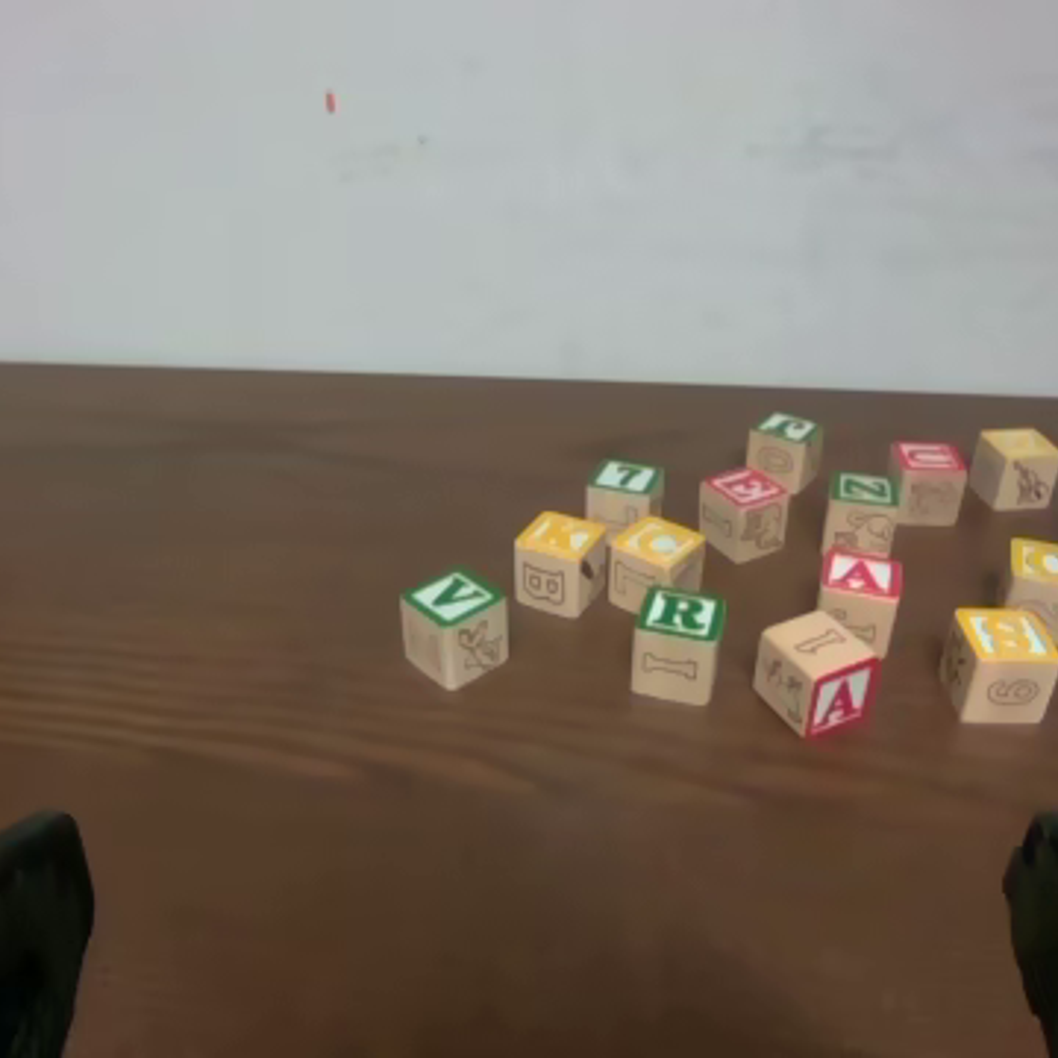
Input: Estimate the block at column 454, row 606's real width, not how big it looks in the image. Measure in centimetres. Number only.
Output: 4
